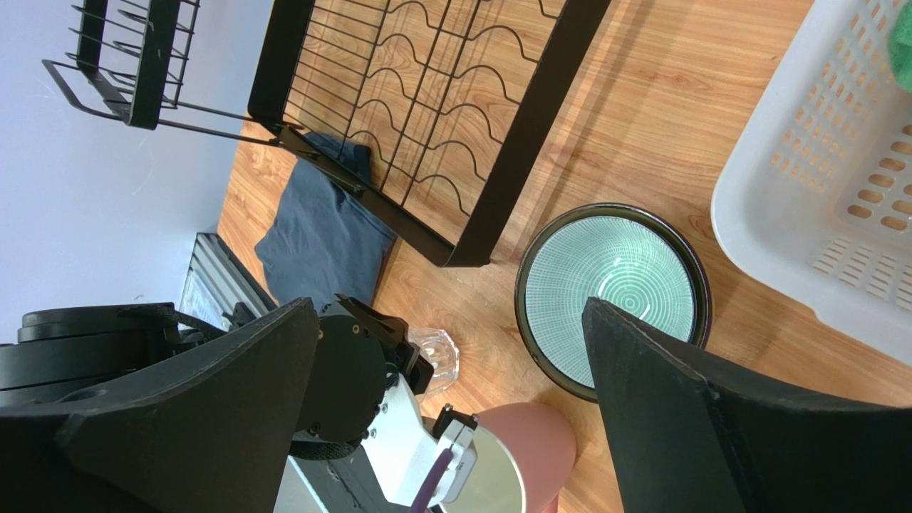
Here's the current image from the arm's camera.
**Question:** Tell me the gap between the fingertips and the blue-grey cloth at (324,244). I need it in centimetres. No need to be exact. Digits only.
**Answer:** 41

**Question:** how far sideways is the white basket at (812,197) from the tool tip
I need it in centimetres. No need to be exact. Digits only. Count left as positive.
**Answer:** -20

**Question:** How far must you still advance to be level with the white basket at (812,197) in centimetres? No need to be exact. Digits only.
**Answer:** 10

